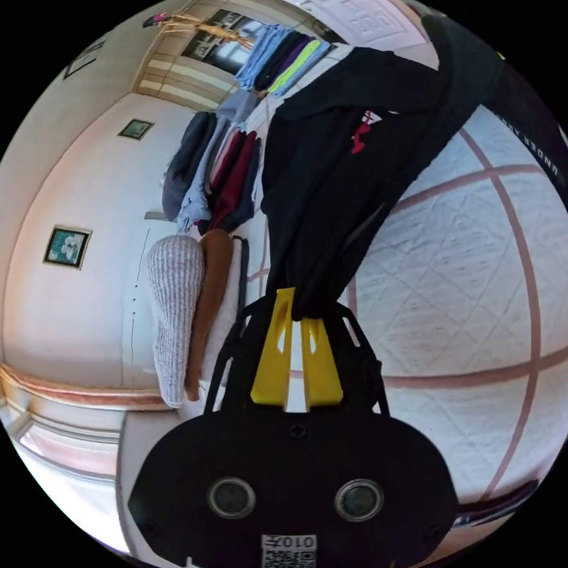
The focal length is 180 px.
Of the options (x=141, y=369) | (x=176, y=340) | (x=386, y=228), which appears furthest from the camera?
(x=141, y=369)

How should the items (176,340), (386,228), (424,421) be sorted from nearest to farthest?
(424,421) < (386,228) < (176,340)

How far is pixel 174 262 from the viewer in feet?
1.226

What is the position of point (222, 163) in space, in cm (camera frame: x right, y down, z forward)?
(-20.5, -40.4, 50.7)

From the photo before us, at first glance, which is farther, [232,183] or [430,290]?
[232,183]

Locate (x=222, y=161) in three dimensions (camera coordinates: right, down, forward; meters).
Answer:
(-0.208, -0.409, 0.506)

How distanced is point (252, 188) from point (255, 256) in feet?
0.879

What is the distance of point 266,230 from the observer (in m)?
0.474

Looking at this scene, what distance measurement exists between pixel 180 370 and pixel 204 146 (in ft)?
2.053

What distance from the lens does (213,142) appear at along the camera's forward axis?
45.0cm

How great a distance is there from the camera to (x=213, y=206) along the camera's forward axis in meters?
0.525

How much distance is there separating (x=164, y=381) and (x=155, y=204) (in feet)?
9.241

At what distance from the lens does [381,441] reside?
3.8 centimetres

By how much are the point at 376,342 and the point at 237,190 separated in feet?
1.898

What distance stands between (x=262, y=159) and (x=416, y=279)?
67.7 centimetres

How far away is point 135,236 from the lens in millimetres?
1912

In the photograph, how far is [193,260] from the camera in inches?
15.96

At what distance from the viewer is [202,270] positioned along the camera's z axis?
1.424 feet

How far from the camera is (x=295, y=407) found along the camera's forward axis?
29.5 cm

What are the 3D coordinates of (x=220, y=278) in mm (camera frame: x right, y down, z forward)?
(-163, -16, 449)

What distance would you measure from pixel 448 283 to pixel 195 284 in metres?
0.472

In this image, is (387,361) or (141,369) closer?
(387,361)

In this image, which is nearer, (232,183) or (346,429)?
(346,429)
